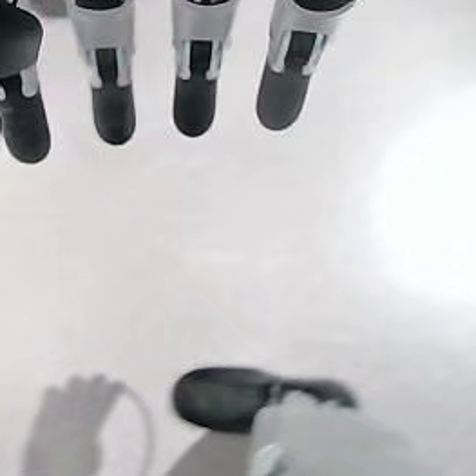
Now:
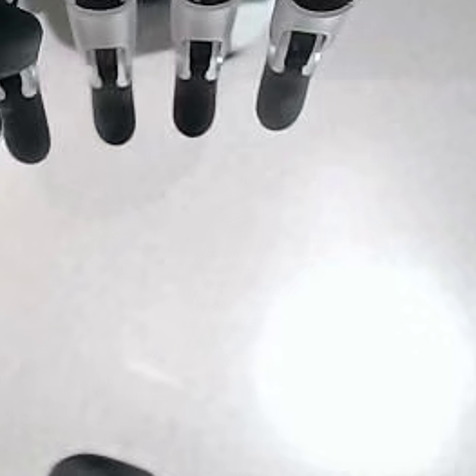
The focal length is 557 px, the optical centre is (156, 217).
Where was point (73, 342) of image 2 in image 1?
[154, 276]
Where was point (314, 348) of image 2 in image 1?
[382, 205]
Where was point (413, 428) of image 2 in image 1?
out of view
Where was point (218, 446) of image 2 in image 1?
[316, 326]
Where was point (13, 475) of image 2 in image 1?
[143, 403]
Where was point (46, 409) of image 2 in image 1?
[151, 341]
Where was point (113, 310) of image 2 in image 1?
[179, 235]
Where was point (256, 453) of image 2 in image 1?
[354, 321]
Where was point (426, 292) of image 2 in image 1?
out of view
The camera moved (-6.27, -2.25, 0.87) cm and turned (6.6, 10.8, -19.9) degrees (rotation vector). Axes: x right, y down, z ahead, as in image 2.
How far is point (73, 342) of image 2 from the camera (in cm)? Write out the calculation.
Same point in image 1: (154, 276)
Lens distortion: small
Without the rotation = (154, 276) rotated by (-6.6, -10.8, 19.9) degrees = (16, 320)
Shift in x = 16 - 73 = -57 px
Pixels from centre = 16 - 156 = -140 px
Depth = (focal length * move right - pixels from centre * move ahead) / shift = (557 * (-6.27) - (-140) * 0.87) / (-57) = (-3492.39 - (-121.8)) / (-57) = -3370.59 / (-57) = 59.1 cm
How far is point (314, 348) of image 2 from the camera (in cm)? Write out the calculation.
Same point in image 1: (382, 205)
Lens distortion: small
Without the rotation = (382, 205) rotated by (-6.6, -10.8, 19.9) degrees = (251, 324)
Shift in x = 251 - 314 = -63 px
Pixels from centre = 251 - 156 = 95 px
Depth = (focal length * move right - pixels from centre * move ahead) / shift = (557 * (-6.27) - 95 * 0.87) / (-63) = (-3492.39 - 82.65) / (-63) = -3575.04 / (-63) = 56.7 cm
